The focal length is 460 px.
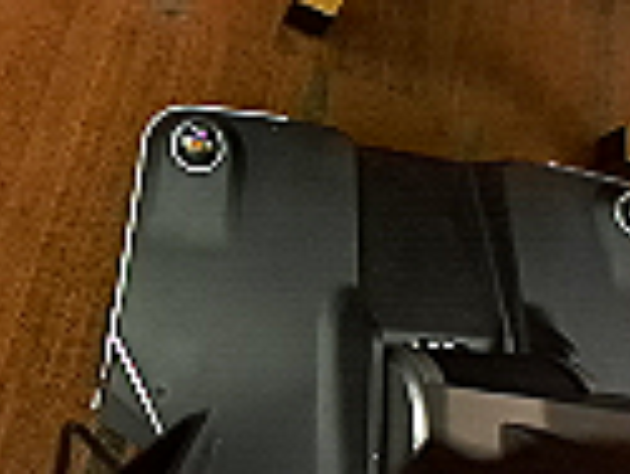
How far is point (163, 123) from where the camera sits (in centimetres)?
45.4

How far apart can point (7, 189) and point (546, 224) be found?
732 millimetres

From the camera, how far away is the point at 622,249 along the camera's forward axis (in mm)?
583

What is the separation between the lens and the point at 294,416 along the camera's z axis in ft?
1.33

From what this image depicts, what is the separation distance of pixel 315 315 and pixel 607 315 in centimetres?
35.1

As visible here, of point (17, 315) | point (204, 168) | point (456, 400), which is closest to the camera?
point (456, 400)

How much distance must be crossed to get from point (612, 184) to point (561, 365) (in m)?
0.31

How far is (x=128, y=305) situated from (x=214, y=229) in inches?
4.08

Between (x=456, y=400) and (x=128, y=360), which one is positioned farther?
(x=128, y=360)

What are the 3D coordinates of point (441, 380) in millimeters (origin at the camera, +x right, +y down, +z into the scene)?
(93, 107, 348)

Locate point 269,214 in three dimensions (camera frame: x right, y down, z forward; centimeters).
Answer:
(-4.6, -2.3, 45.3)

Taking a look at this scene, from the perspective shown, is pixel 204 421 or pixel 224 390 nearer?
pixel 204 421

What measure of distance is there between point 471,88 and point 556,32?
0.29 metres

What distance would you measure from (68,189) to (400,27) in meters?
0.69

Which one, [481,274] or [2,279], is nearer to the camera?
[481,274]

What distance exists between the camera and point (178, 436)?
11.1cm

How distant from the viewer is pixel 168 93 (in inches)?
29.26

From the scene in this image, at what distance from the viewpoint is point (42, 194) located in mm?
655

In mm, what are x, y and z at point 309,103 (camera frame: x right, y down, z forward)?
(-10, -240, 822)

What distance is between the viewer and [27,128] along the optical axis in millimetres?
668

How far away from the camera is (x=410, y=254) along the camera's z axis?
516mm

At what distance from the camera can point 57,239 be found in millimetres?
648

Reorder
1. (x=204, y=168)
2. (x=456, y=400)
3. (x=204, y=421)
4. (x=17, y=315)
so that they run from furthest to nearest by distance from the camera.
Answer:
(x=17, y=315) > (x=204, y=168) > (x=456, y=400) > (x=204, y=421)
